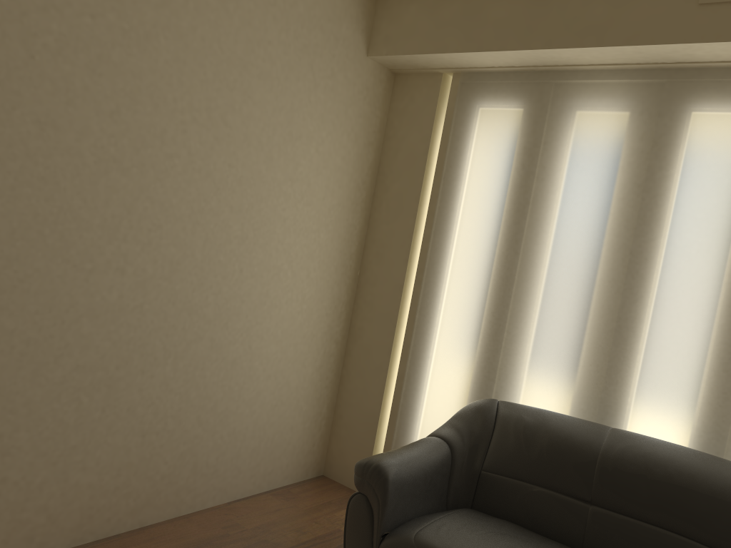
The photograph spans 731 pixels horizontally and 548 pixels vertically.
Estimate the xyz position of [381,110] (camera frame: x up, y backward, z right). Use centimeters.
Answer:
(101, -391, 10)

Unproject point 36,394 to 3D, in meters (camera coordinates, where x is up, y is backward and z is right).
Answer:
(-0.48, -2.51, -1.30)

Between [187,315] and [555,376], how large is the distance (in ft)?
6.06

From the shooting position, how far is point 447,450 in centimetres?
296

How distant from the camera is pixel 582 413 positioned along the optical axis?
311cm

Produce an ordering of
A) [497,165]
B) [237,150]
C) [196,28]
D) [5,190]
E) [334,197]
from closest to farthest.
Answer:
[5,190], [196,28], [237,150], [497,165], [334,197]

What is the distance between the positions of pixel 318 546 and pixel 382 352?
3.89 feet

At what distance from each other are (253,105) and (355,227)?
1.08 metres

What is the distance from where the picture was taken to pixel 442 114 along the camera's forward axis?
3.82 meters

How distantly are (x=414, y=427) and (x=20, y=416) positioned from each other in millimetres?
2059

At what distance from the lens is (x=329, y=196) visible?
3.67m

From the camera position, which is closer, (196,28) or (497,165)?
(196,28)

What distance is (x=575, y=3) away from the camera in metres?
2.98

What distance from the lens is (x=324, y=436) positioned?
4033mm

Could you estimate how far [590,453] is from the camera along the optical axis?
2704 mm

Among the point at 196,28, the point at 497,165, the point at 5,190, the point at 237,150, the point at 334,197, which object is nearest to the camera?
the point at 5,190

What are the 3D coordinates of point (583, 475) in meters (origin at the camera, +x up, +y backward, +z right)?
(-0.85, -2.68, 0.92)

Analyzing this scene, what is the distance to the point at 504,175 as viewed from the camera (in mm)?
3446

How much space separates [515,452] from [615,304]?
0.87m

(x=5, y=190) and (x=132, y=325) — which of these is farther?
(x=132, y=325)

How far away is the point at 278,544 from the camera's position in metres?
3.10

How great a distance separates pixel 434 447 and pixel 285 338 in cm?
111
